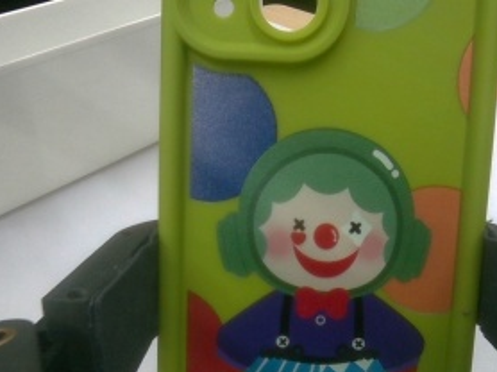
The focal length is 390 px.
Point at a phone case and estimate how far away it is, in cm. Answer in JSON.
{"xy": [328, 115], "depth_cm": 7.8}
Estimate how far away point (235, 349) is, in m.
0.08
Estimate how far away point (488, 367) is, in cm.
17.8
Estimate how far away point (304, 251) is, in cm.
8.0
